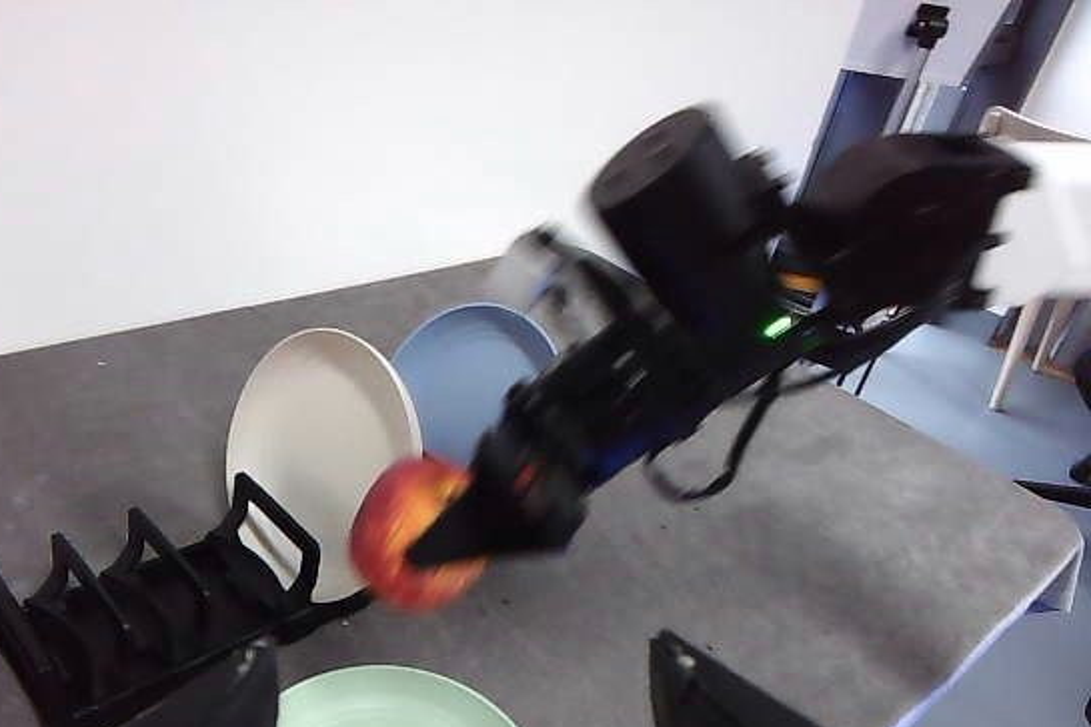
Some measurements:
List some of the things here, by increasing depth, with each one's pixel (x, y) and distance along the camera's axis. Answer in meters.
1. white plate: [323, 413]; 0.690 m
2. blue plate: [457, 369]; 0.779 m

